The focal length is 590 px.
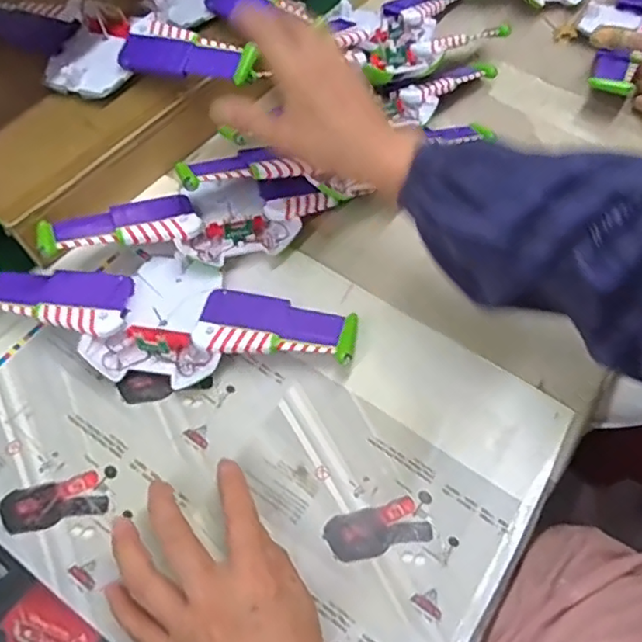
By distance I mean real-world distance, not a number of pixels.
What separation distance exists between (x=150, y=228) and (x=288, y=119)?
150 millimetres

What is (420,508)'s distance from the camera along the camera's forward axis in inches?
16.31

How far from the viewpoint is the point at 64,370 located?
46.8 cm

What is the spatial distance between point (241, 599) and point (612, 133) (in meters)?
0.526

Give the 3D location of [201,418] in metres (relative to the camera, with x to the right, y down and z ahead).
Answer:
(-0.088, 0.071, 0.450)

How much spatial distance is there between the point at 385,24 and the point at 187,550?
51.7cm

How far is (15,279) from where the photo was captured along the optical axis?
47.7 centimetres

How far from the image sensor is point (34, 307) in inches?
18.19

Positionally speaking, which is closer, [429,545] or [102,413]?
[429,545]

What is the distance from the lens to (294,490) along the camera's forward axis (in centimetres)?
42.4

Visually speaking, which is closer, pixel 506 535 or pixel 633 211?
pixel 633 211

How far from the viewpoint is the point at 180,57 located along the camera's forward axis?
49.5 cm

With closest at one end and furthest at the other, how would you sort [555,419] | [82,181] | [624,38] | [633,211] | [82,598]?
1. [633,211]
2. [82,598]
3. [555,419]
4. [82,181]
5. [624,38]

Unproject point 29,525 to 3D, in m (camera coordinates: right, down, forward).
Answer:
(-0.192, 0.134, 0.418)

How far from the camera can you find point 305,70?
1.287ft

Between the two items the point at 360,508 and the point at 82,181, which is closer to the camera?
the point at 360,508

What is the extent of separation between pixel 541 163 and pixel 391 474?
0.774 ft

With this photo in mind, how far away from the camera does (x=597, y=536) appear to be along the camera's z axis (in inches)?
19.29

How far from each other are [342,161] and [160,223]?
0.166 metres

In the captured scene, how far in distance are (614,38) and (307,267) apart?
0.390 m

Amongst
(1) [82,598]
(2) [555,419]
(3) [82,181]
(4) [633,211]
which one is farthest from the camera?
(3) [82,181]

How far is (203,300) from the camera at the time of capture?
47.2 cm

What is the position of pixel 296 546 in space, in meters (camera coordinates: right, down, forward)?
(-0.016, 0.149, 0.407)
